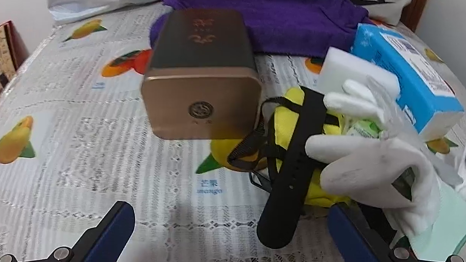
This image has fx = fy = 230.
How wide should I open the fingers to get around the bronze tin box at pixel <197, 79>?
The bronze tin box at pixel <197, 79>: about 7.4cm.
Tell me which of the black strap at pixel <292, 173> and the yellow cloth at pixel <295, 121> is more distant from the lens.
The farther one is the yellow cloth.
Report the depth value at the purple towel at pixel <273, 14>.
35.1cm from the camera.
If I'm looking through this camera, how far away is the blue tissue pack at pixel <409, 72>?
Roughly 18.5cm.
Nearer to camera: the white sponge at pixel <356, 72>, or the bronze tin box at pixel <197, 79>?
That would be the bronze tin box.
